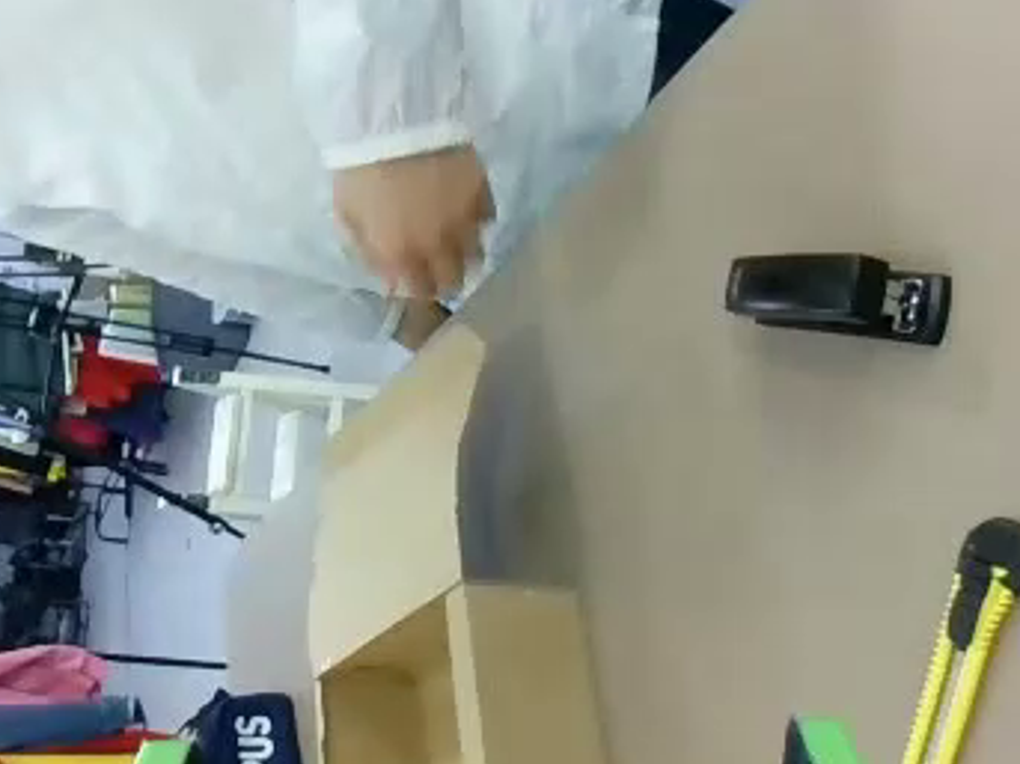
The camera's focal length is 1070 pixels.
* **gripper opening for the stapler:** 3 cm
